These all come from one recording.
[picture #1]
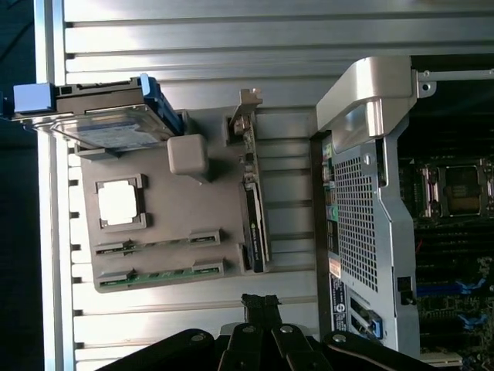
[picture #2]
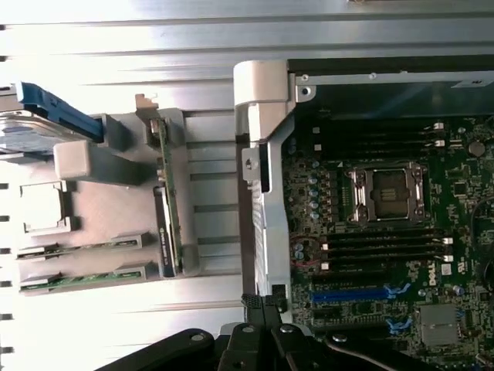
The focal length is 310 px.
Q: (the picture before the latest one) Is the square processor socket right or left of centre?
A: Left.
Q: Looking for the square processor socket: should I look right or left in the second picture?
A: Right.
